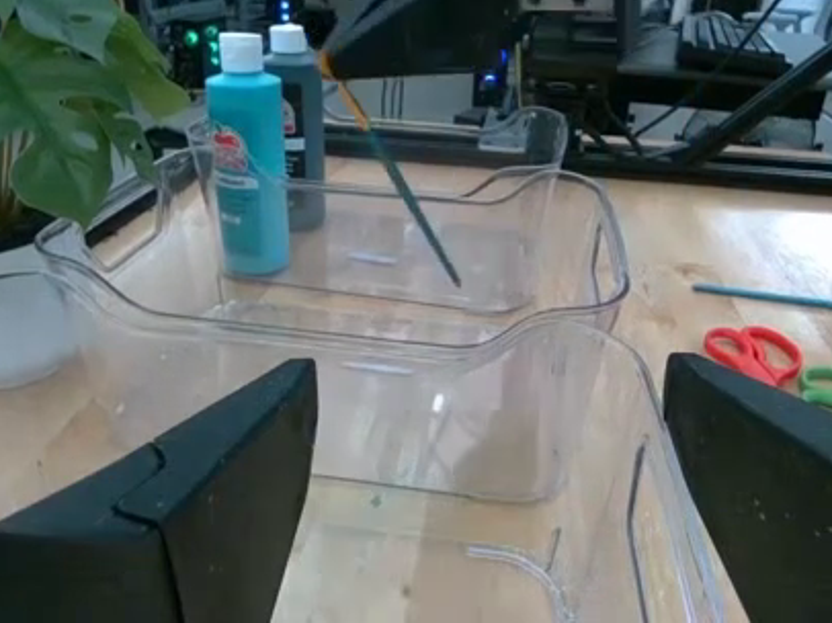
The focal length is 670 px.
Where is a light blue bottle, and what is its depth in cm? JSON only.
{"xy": [244, 93], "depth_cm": 42.2}
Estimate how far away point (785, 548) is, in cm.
7.7
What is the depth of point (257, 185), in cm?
44.1
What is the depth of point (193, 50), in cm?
492.1
